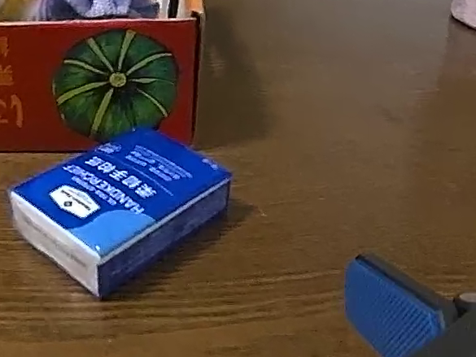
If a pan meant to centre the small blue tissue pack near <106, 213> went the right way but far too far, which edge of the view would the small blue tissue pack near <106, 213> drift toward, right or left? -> Right
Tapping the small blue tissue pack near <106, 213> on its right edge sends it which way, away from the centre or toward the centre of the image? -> Away from the centre
